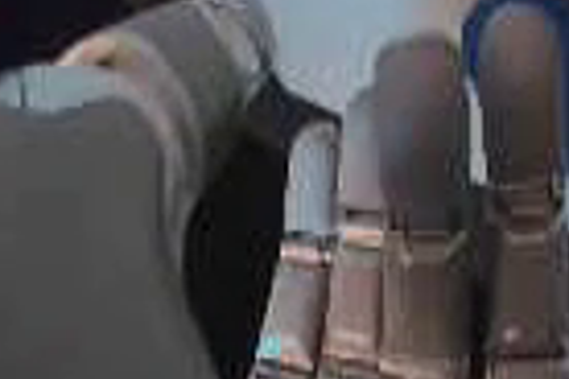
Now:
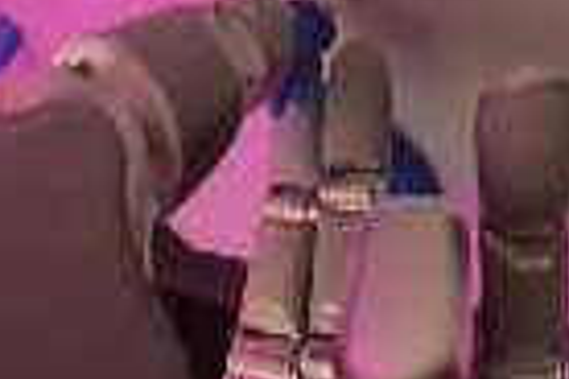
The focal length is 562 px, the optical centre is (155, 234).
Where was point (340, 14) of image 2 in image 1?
out of view
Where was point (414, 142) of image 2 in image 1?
out of view
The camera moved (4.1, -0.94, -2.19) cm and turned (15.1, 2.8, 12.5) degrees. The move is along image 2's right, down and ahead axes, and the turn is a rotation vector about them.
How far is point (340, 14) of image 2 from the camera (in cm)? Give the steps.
Match in image 1: out of view, so can't triangulate
Estimated depth ≈ 13.9 cm
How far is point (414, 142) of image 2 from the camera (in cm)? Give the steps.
Match in image 1: out of view, so can't triangulate
Estimated depth ≈ 16.1 cm
